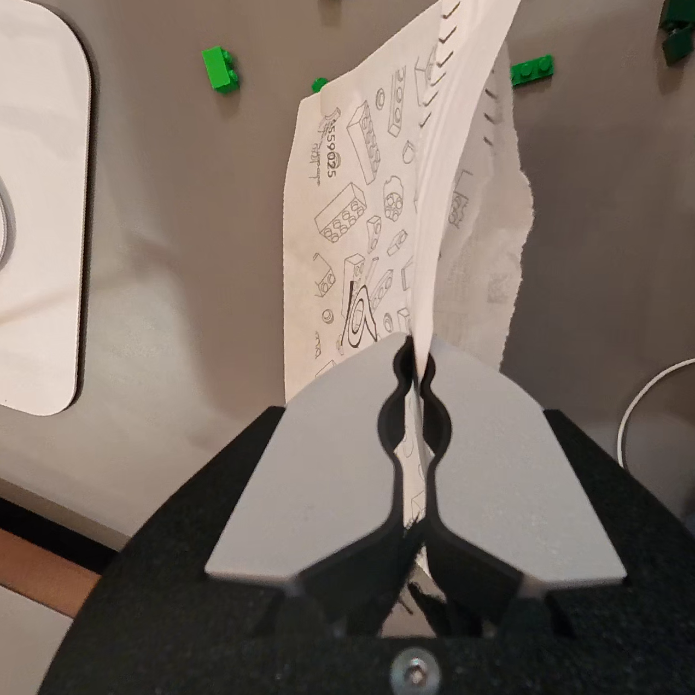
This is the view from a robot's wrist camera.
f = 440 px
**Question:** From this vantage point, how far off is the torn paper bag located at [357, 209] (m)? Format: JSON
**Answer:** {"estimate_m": 0.179}

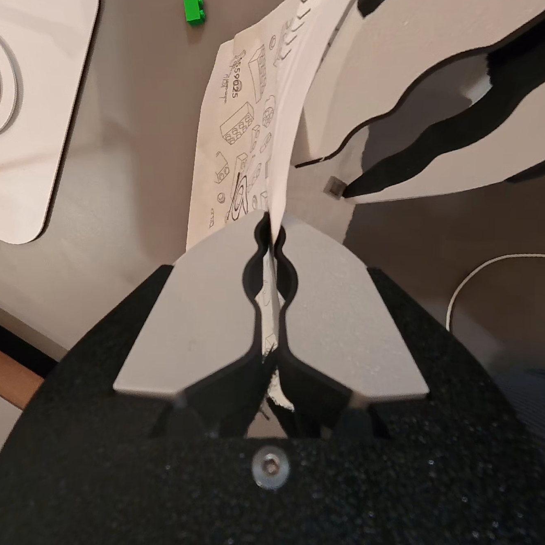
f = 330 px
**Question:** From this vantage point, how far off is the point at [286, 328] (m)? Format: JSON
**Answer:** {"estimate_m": 0.079}

